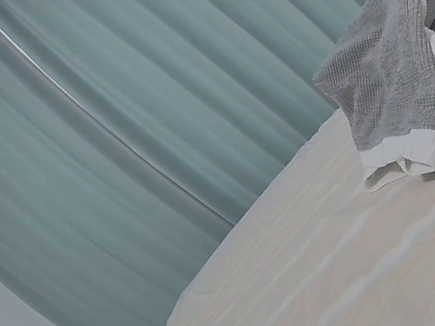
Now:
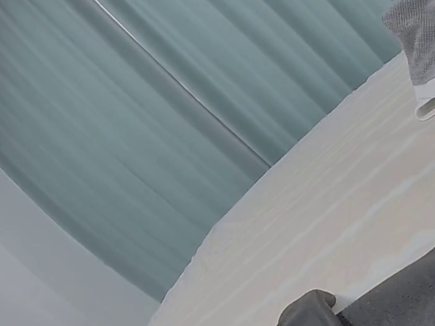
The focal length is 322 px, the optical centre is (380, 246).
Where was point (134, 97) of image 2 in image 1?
[88, 167]
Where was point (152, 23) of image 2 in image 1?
[98, 90]
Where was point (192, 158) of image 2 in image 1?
[153, 225]
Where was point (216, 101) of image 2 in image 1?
[171, 164]
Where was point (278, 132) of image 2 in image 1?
[238, 191]
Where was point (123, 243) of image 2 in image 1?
[94, 317]
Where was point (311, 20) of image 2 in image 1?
[257, 73]
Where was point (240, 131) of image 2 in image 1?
[198, 192]
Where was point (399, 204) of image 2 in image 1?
[353, 315]
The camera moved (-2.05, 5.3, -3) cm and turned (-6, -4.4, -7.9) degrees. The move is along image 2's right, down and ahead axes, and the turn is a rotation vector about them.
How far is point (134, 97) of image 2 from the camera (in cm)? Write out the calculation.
Match in image 1: (88, 167)
Lens distortion: too large to triangulate
Estimated depth ≈ 140.0 cm
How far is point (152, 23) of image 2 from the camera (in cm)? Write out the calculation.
Match in image 1: (98, 90)
Lens distortion: too large to triangulate
Estimated depth ≈ 116.8 cm
